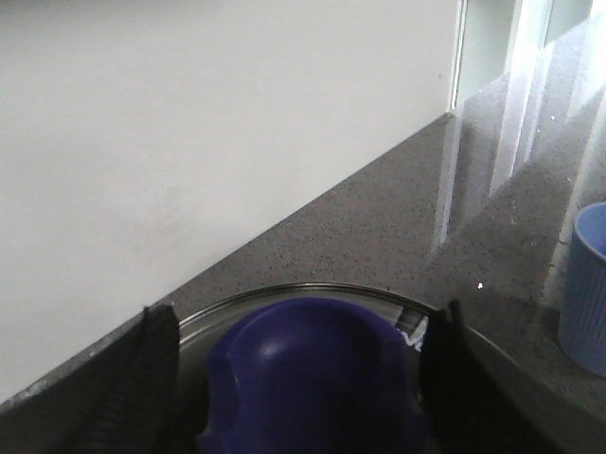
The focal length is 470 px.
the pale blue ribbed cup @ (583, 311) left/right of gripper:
right
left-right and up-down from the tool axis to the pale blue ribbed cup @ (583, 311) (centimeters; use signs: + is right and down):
[19, 11]
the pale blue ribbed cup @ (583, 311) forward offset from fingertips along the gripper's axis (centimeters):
18
